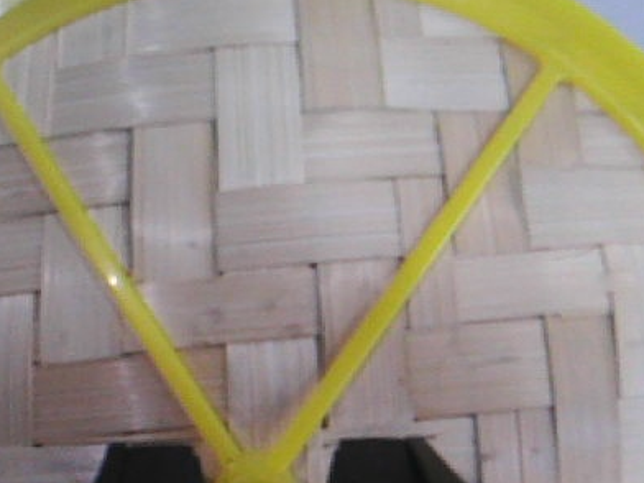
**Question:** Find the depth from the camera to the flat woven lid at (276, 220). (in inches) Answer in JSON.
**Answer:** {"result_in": 5.8}

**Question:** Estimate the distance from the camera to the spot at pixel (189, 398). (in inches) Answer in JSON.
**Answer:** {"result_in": 5.4}

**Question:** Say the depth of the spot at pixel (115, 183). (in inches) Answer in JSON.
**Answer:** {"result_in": 5.9}

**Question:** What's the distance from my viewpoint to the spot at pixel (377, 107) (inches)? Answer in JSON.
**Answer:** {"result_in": 6.1}

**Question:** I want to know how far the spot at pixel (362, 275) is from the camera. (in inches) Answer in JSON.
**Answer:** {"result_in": 5.8}

